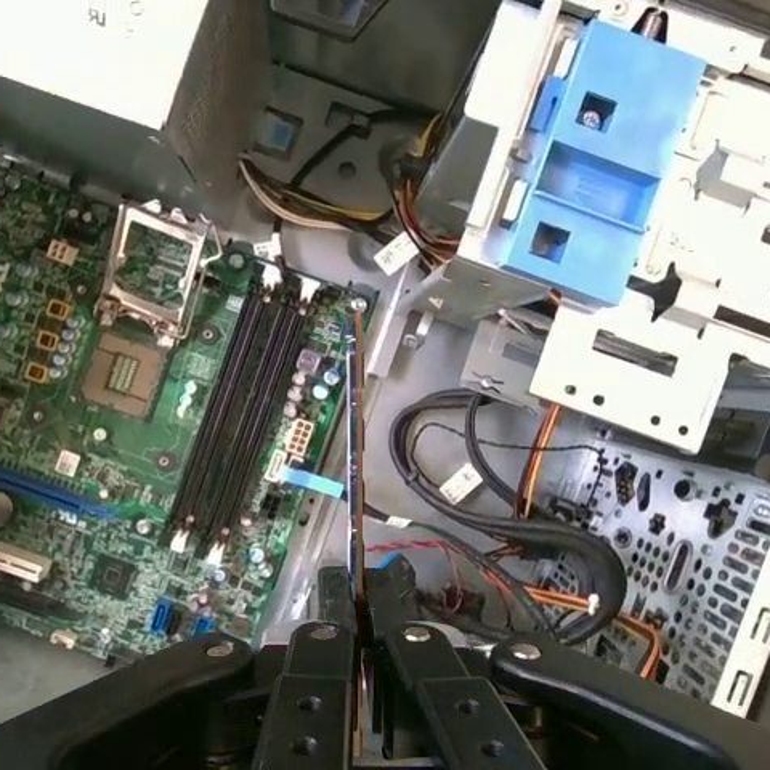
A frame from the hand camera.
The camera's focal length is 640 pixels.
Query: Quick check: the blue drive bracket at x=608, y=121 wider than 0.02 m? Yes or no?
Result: Yes
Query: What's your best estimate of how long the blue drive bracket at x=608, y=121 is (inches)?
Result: 3.3 in
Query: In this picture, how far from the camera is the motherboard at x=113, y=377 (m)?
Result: 0.353 m
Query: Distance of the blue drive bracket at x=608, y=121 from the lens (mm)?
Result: 199 mm
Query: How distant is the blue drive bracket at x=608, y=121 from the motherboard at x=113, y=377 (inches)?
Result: 10.5 in
